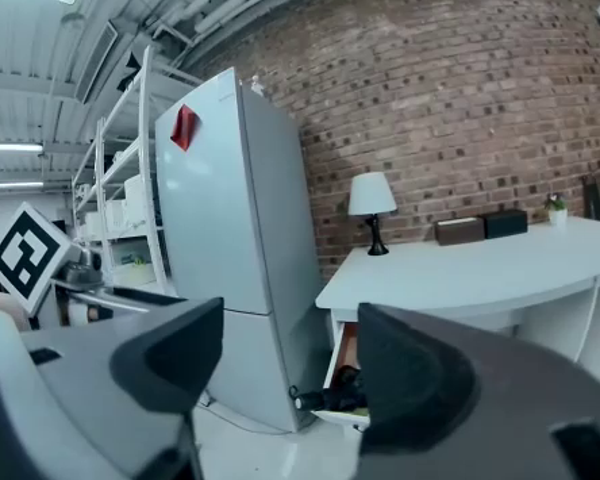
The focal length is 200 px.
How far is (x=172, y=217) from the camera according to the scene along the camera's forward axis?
75.4 centimetres

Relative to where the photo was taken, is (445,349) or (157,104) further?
(157,104)

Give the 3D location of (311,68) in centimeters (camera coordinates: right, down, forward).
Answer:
(8.3, -101.8, 95.6)

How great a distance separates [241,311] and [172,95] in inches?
51.14

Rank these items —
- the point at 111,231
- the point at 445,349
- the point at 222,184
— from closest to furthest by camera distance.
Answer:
the point at 445,349 < the point at 222,184 < the point at 111,231

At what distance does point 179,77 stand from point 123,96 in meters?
0.377

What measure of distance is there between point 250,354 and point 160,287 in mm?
506

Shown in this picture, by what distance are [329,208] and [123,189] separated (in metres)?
1.729

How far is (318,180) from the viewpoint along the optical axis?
3.619 ft

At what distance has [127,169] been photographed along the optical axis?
3.235 feet

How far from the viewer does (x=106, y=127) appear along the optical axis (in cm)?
100.8

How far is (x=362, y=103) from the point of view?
906mm

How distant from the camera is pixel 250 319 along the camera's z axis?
0.685 m

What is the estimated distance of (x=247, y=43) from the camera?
107.5cm

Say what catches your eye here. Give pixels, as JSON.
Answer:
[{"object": "drawer", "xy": [338, 415]}]

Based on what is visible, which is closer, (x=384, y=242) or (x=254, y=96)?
(x=254, y=96)

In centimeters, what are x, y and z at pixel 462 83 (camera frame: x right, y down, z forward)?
(83.6, -72.9, 67.5)

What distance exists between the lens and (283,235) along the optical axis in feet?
2.558
